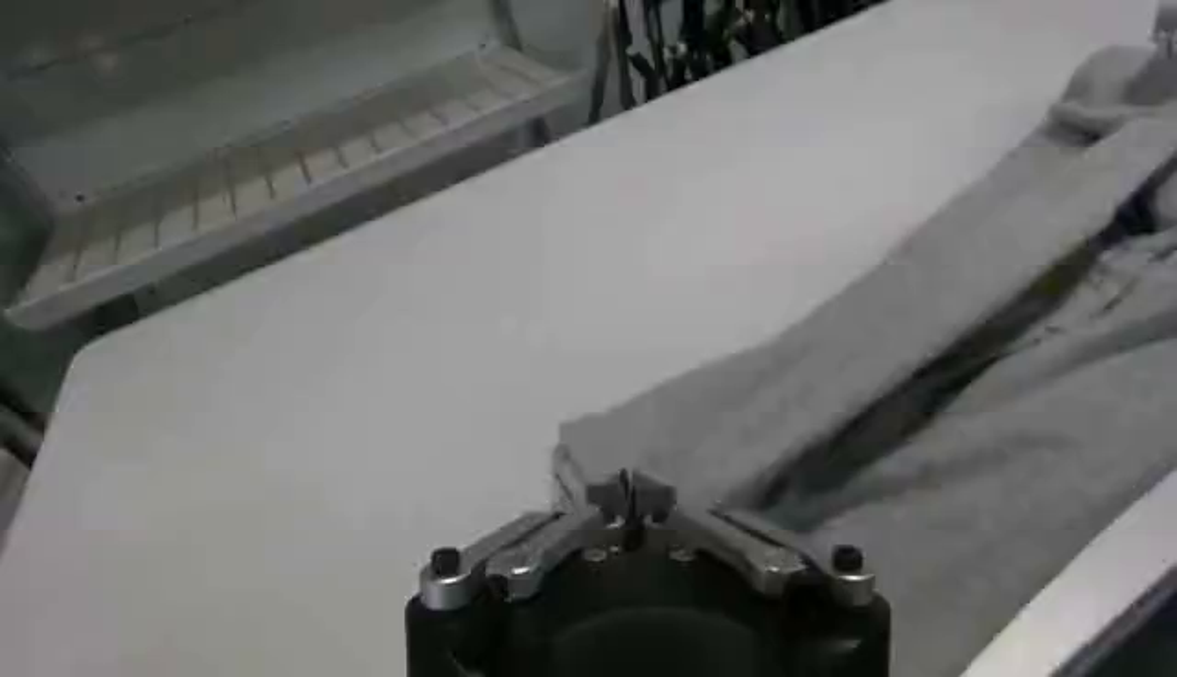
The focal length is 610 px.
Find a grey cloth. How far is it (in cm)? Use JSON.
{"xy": [946, 425], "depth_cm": 28.9}
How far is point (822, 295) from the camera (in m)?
0.380
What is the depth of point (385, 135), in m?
1.032
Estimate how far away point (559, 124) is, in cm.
146.3
